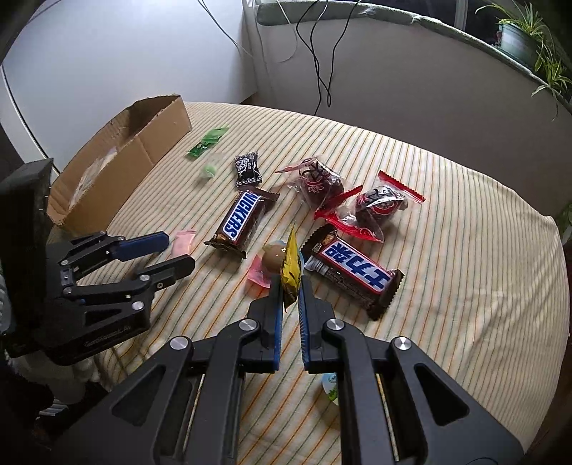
At what distance from the camera does the spot at (x=176, y=134) appear (meters)? -> 0.281
At what distance from the camera does the spot at (x=374, y=102) appear (meters)? -> 0.481
At what distance from the camera does the spot at (x=287, y=327) appear (meters)? -> 0.148
